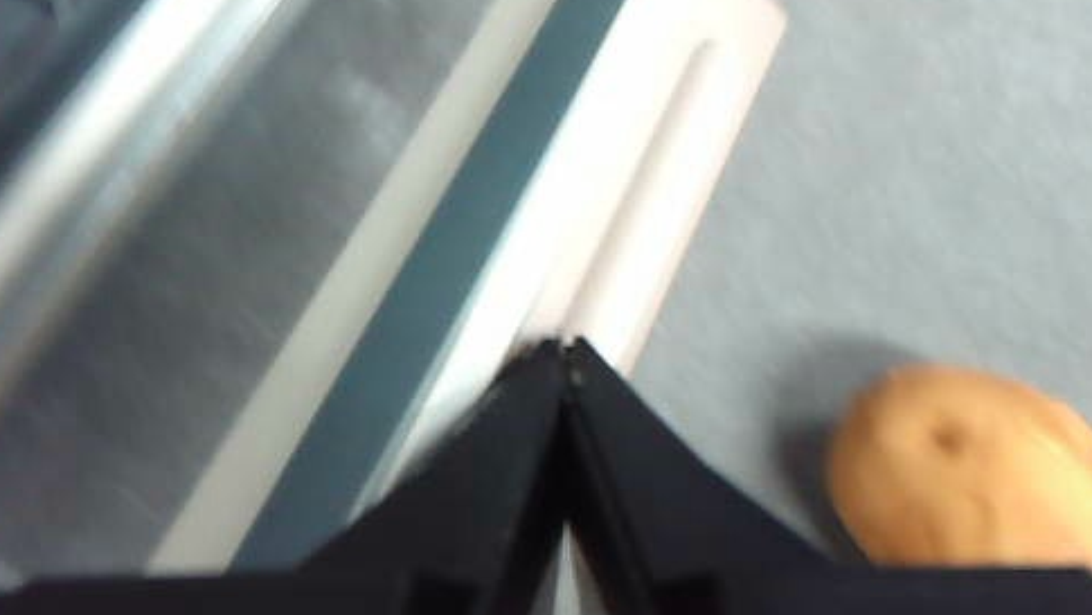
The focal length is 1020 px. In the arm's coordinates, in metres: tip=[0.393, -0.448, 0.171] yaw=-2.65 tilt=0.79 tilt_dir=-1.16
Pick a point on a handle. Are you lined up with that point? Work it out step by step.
Handle: pixel (690, 167)
Spot straight below the gripper: (521, 526)
Offset right in the image ≈ 0.020 m
Offset up in the image ≈ 0.039 m
Image right, in the arm's axes = (cos(yaw), sin(yaw)) = (cos(-2.65), sin(-2.65)) = (-0.882, -0.472)
Image up, in the arm's axes = (-sin(yaw), cos(yaw)) = (0.472, -0.882)
Move = offset right × image right + offset up × image up = 0.020 × (-0.882, -0.472) + 0.039 × (0.472, -0.882) = (0.001, -0.044) m
Goal = tip + move = (0.393, -0.448) + (0.001, -0.044) = (0.394, -0.492) m
Length of the move = √(0.001² + (-0.044)²) = 0.044 m
Lined up (within 0.02 m)? 0.044 ≥ 0.02, so no
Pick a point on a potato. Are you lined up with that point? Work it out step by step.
Potato: pixel (1000, 480)
Spot straight below the gripper: (521, 526)
Offset right in the image ≈ 0.109 m
Offset up in the image ≈ 0.007 m
Image right, in the arm's axes = (cos(yaw), sin(yaw)) = (cos(-2.65), sin(-2.65)) = (-0.882, -0.472)
Image up, in the arm's axes = (-sin(yaw), cos(yaw)) = (0.472, -0.882)
Move = offset right × image right + offset up × image up = 0.109 × (-0.882, -0.472) + 0.007 × (0.472, -0.882) = (-0.093, -0.058) m
Goal = tip + move = (0.393, -0.448) + (-0.093, -0.058) = (0.300, -0.506) m
Length of the move = √((-0.093)² + (-0.058)²) = 0.110 m
Lined up (within 0.02 m)? 0.110 ≥ 0.02, so no
